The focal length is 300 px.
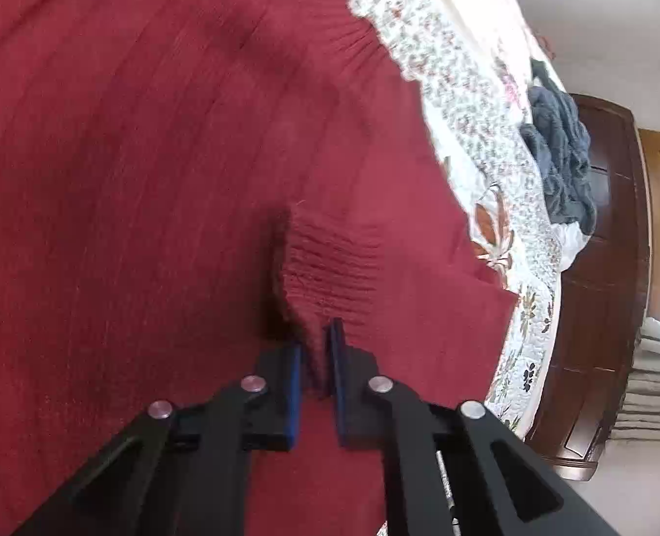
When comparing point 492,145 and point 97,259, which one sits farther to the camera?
point 492,145

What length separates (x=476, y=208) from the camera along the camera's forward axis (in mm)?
324

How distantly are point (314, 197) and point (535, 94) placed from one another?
0.840 m

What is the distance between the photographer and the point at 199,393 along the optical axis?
0.104 metres

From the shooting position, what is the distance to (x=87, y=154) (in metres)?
0.064

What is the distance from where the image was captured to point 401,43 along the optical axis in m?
0.202

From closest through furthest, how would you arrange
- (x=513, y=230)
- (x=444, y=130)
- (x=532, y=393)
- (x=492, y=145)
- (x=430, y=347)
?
(x=430, y=347)
(x=444, y=130)
(x=492, y=145)
(x=513, y=230)
(x=532, y=393)

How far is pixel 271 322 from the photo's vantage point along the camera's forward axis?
12.5 centimetres

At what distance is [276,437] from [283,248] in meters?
0.073

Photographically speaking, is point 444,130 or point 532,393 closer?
point 444,130

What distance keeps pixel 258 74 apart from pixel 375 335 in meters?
0.145

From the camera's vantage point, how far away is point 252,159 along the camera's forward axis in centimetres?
10.9

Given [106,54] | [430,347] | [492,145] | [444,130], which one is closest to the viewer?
[106,54]

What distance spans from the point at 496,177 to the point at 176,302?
395mm

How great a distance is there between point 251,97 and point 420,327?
0.179 m

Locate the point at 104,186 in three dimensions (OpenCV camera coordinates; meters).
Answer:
(-0.070, -0.025, 0.071)

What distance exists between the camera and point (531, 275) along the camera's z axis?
0.618 metres

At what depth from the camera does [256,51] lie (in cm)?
9.9

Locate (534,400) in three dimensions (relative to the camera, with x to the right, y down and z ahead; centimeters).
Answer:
(65.4, 42.6, 71.9)

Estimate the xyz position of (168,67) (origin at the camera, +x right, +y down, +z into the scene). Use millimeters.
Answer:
(-55, -69, 75)

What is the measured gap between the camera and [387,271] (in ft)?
0.561

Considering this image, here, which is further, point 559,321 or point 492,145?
point 559,321

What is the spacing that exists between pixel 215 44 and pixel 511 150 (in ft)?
1.574
